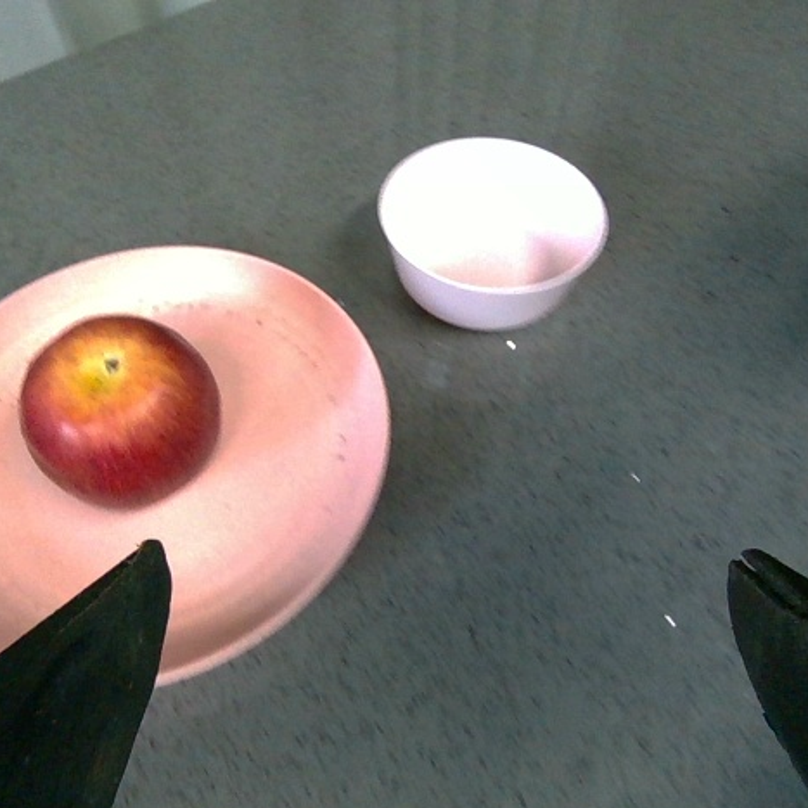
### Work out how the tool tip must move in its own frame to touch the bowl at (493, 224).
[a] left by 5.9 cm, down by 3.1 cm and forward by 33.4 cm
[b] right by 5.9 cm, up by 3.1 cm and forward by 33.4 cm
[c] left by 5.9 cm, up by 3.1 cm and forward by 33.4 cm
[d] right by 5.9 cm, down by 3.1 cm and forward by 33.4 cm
[d]

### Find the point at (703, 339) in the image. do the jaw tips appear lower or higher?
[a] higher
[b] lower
[b]

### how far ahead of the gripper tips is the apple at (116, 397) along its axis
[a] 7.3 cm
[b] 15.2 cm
[b]

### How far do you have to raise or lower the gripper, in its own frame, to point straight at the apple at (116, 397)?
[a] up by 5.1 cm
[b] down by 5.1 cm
[b]

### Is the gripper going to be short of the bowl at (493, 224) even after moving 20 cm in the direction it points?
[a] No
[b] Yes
[b]

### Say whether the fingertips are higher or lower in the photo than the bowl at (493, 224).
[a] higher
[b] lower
[b]

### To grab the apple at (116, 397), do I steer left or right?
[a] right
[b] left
[b]

